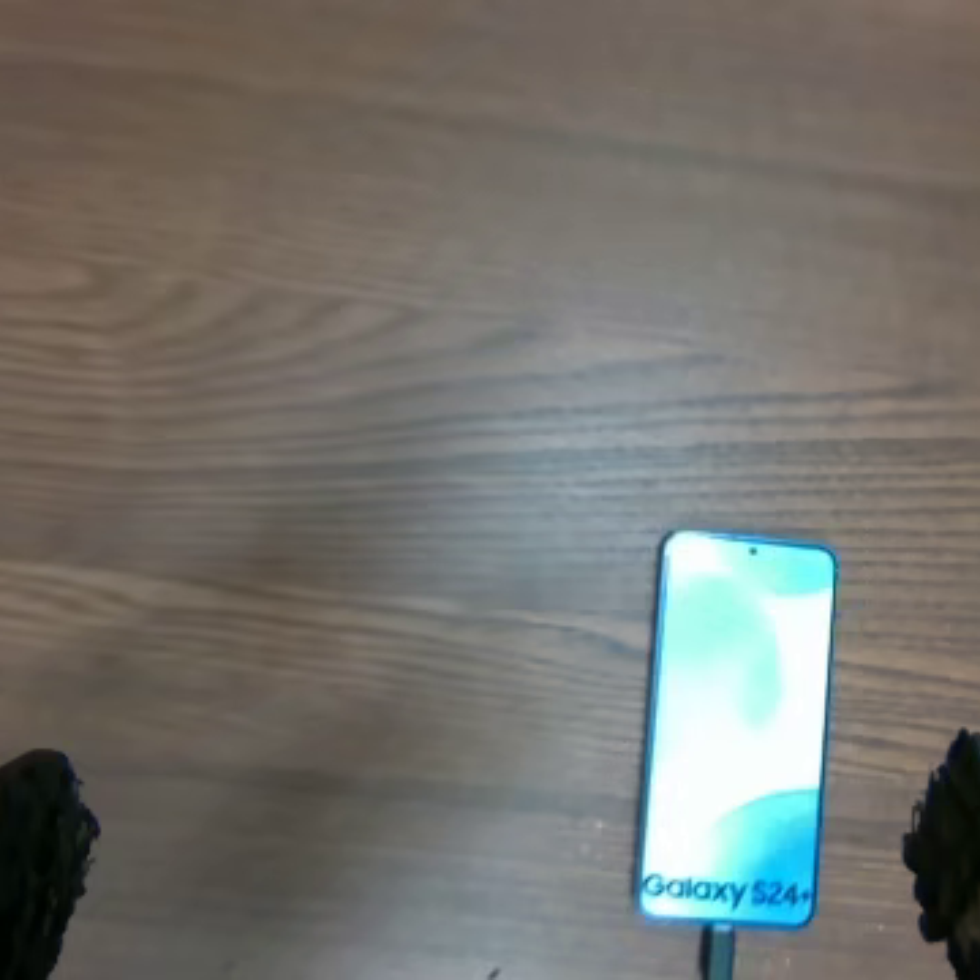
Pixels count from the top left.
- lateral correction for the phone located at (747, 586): right by 10 centimetres
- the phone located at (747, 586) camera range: 37 centimetres
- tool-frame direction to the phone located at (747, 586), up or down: down
